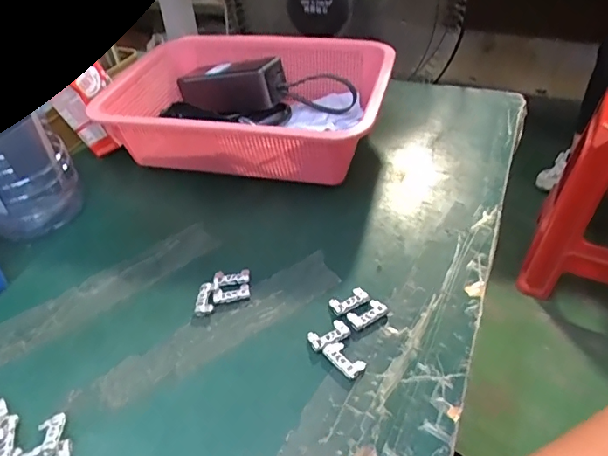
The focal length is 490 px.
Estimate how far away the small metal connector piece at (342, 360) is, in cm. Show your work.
Edges: (326, 345), (360, 374)
Real size: about 3.2 cm
Size in the image = sqrt((360 - 326)^2 + (374 - 345)^2) = 45 px
Distance = focal length * real size / size in the image = 490 * 3.2 / 45 = 34.8 cm
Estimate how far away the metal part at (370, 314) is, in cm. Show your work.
Edges: (350, 325), (385, 305)
Real size: about 3.1 cm
Size in the image = sqrt((385 - 350)^2 + (325 - 305)^2) = 40 px
Distance = focal length * real size / size in the image = 490 * 3.1 / 40 = 38.0 cm
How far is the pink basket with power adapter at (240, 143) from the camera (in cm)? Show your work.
Edges: (100, 91), (377, 119)
Real size: about 32.4 cm
Size in the image = sqrt((377 - 100)^2 + (119 - 91)^2) = 278 px
Distance = focal length * real size / size in the image = 490 * 32.4 / 278 = 57.1 cm
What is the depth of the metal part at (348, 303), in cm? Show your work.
Edges: (331, 309), (367, 292)
Real size: about 3.2 cm
Size in the image = sqrt((367 - 331)^2 + (309 - 292)^2) = 40 px
Distance = focal length * real size / size in the image = 490 * 3.2 / 40 = 39.2 cm
